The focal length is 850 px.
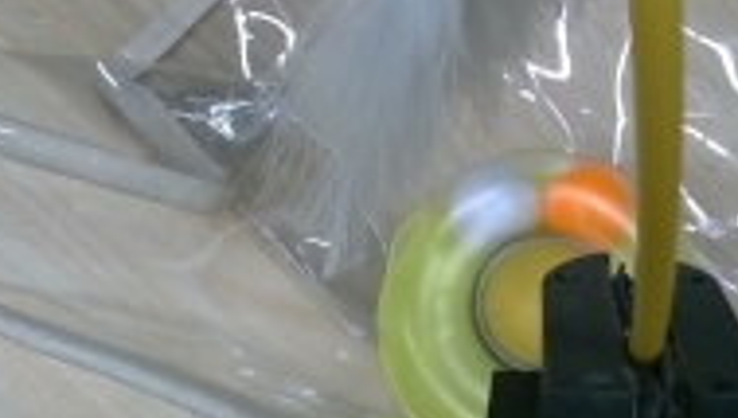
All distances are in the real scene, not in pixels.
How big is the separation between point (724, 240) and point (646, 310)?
21.8 centimetres

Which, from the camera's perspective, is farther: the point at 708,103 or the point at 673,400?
the point at 708,103

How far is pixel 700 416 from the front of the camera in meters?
0.07

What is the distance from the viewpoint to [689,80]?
288 mm

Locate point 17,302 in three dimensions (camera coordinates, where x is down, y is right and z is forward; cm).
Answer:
(3.1, -11.1, 30.2)

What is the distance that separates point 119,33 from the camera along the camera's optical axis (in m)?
0.31

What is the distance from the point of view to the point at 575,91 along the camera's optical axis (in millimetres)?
290

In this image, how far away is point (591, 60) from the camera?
289 mm

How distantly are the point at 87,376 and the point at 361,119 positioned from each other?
0.12 metres

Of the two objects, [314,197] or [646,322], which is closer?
[646,322]

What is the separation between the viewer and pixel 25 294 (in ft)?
0.99

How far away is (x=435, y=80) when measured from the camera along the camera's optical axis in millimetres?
294

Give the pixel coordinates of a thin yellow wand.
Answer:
(650, 56)

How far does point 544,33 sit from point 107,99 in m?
0.15

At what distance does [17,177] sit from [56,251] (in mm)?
27

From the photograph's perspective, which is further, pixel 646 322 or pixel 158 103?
pixel 158 103

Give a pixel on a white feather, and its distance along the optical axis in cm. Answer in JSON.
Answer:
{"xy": [376, 56], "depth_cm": 29.7}

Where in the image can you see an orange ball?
[587, 201]

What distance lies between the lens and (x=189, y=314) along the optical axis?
0.972ft

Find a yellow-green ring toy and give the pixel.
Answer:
[435, 318]

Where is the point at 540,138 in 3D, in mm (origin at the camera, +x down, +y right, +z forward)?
(-24, 60, 290)
